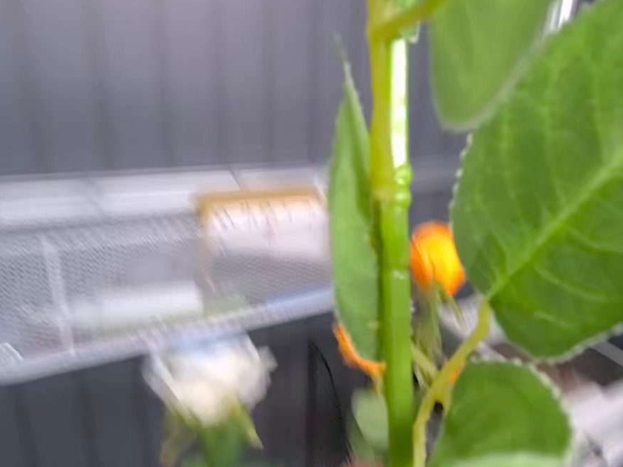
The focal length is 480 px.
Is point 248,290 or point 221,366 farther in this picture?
point 248,290

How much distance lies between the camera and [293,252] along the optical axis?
1.818 ft

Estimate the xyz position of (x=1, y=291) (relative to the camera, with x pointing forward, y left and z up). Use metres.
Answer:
(0.459, 0.256, -0.048)

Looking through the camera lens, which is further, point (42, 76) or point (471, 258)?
point (42, 76)

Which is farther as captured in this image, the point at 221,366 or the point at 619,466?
the point at 619,466

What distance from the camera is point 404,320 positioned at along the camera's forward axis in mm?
97

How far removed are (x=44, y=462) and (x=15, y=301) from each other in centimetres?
24.1

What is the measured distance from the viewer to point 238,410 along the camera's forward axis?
36.4 centimetres

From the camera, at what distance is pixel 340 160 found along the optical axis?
101mm

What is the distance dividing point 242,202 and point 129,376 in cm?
25.3

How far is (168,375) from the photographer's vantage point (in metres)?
0.359

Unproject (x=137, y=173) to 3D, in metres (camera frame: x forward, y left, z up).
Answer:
(0.550, 0.177, 0.059)

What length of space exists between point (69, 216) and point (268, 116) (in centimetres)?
22.6

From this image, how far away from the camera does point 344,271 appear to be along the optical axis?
100 millimetres

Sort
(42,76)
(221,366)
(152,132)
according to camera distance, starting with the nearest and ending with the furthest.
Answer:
(221,366)
(42,76)
(152,132)

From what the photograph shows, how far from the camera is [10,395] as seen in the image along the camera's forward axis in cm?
57.2

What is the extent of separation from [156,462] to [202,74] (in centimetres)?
46.3

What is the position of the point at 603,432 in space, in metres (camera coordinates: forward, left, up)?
(0.520, -0.355, -0.228)

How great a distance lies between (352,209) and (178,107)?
1.584ft

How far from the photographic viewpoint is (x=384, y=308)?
0.321 ft

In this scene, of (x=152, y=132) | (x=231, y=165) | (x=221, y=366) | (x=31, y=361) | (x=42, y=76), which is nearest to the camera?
(x=221, y=366)

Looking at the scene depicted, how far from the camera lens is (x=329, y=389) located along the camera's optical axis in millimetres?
706

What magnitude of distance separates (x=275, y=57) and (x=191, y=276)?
247 millimetres
